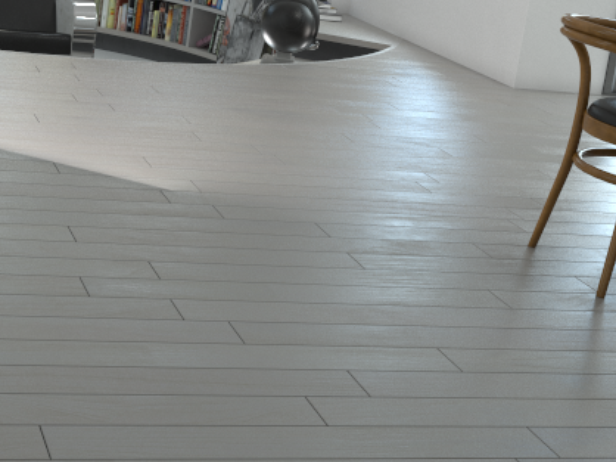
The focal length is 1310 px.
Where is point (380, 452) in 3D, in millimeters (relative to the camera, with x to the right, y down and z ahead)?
(134, 418, 2608)

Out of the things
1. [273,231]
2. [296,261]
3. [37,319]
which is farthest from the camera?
[273,231]

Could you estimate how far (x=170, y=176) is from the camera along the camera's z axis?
14.0 ft

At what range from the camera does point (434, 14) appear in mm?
7748

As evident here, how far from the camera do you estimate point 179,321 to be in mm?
3070

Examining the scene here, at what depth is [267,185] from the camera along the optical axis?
14.2 feet

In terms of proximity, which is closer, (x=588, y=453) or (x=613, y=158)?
(x=588, y=453)

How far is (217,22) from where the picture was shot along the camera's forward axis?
31.4ft

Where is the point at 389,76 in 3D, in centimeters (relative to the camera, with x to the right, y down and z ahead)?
(42, -79, 673)

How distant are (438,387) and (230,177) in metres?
1.57

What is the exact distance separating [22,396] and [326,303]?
101cm

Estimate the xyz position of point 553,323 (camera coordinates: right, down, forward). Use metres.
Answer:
(0.62, 0.23, 3.49)

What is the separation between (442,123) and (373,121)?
1.17ft

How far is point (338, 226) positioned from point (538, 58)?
324 cm

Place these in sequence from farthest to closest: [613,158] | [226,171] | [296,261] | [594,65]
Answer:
1. [594,65]
2. [613,158]
3. [226,171]
4. [296,261]

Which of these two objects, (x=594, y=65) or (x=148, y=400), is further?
(x=594, y=65)

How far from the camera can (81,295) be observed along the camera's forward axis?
10.2ft

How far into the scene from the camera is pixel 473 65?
7306 millimetres

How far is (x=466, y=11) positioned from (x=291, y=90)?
1816 mm

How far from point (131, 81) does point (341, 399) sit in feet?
10.2

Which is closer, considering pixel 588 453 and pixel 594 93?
pixel 588 453

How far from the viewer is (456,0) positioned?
7.50m

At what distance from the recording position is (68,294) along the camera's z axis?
311 cm
